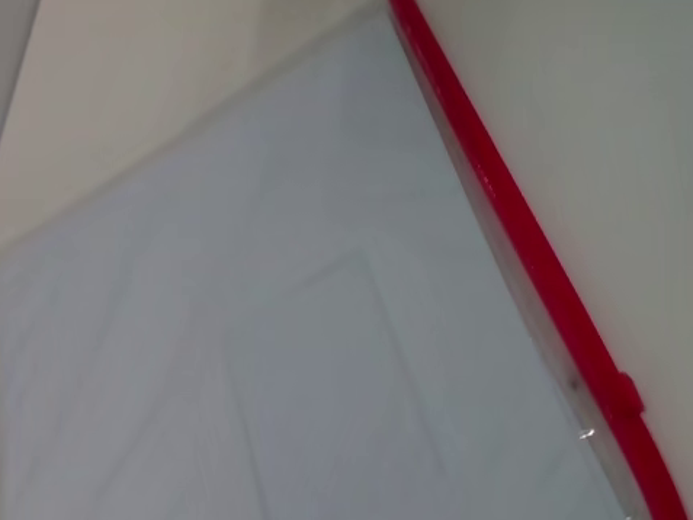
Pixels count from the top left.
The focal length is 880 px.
Give the depth of the surface at x=188, y=366 relative to the camera. Report lengths in mm.
approximately 324 millimeters
Give the depth of the small red slider at pixel x=625, y=388 relative to the camera. Report lengths in mm.
approximately 237 millimeters
Give the depth of the surface at x=76, y=41 relative to the camera. Report lengths in mm.
approximately 479 millimeters
